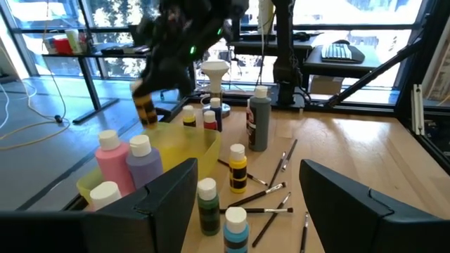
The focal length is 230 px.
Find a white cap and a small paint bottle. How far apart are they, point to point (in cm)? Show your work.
White cap: at (235, 213), depth ~ 28.8 cm
Small paint bottle: at (207, 192), depth ~ 33.0 cm
Gap across the image ~ 4.2 cm
Depth gap = 33.0 - 28.8 = 4.2 cm
Distance = sqrt(gap across the image**2 + depth gap**2) = sqrt(4.2**2 + 4.2**2) = 5.9 cm
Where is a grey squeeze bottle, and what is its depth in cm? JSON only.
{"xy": [260, 101], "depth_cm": 52.0}
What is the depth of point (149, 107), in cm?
43.6
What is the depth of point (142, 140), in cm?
32.7
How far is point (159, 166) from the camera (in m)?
0.345
